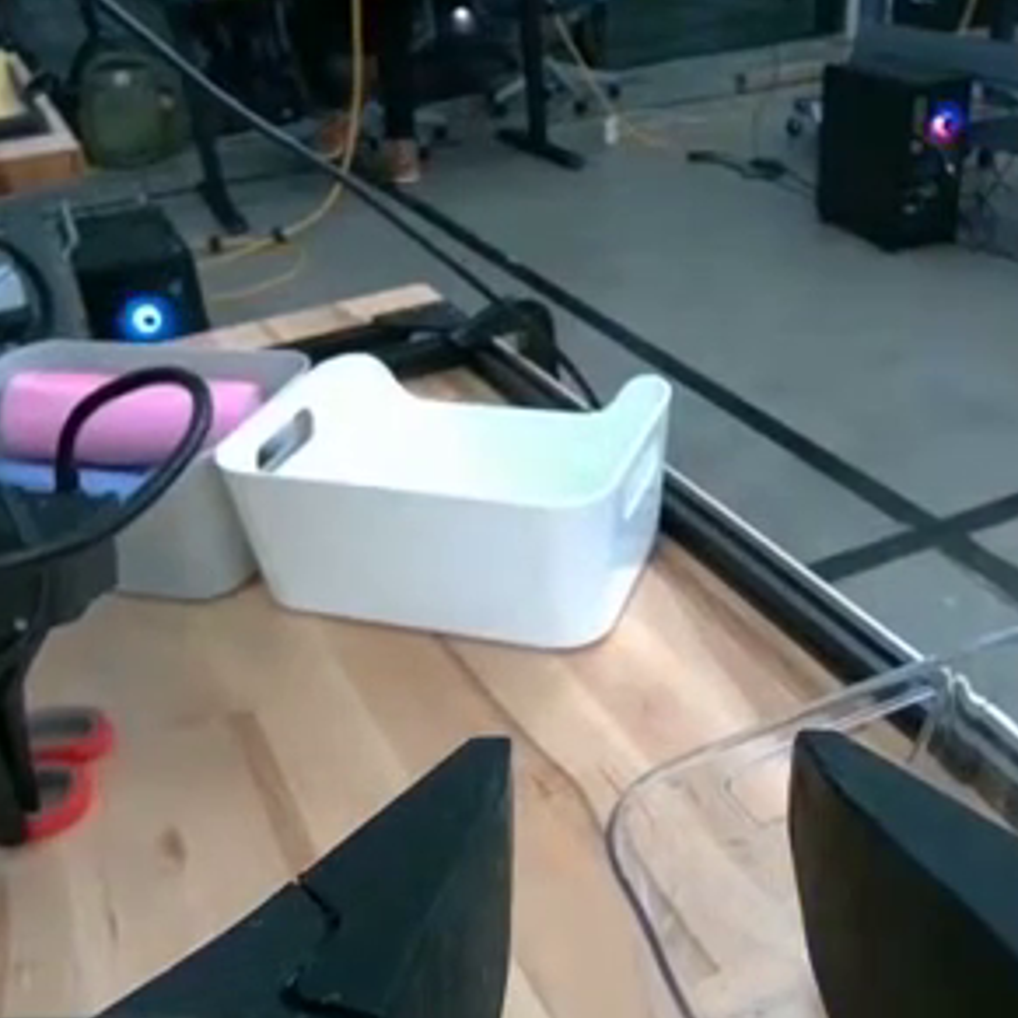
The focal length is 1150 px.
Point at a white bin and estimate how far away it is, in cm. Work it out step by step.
Position in the image: (453, 519)
Edge pixels: (233, 488), (656, 515)
Span in pixels = √((656 - 233)² + (515 - 488)²) = 424 px
Physical span ≈ 19.6 cm
Distance from the camera = focal length · physical span / span in pixels = 1150 · 19.6 / 424 = 53.2 cm
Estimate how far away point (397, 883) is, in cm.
7.4
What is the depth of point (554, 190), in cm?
418.0
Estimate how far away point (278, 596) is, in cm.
56.4
